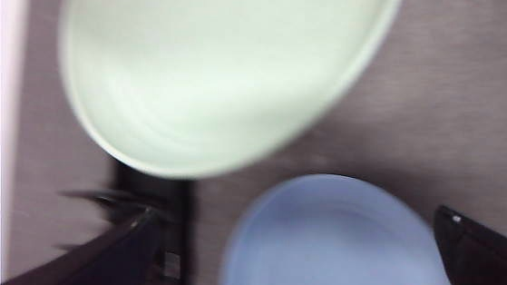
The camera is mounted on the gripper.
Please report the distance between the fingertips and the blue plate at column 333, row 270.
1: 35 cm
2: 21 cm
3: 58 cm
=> 2
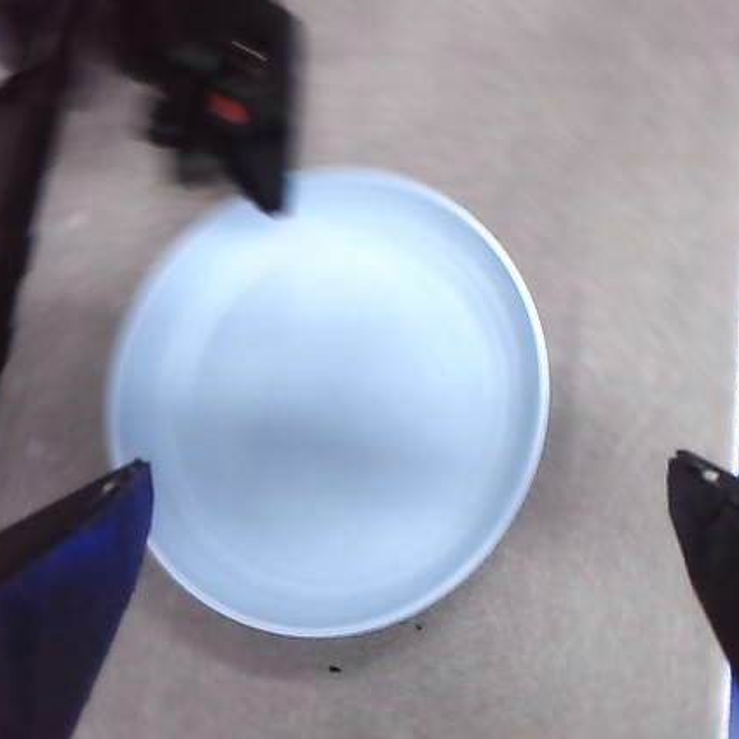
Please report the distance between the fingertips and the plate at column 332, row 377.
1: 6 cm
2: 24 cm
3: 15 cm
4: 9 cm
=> 2
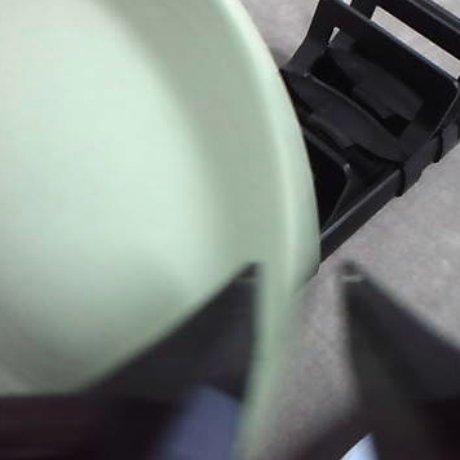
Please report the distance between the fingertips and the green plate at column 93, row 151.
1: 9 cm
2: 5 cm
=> 1
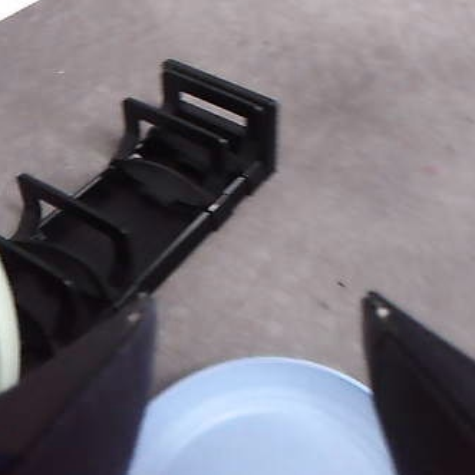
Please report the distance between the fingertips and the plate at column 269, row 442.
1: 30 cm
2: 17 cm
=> 1
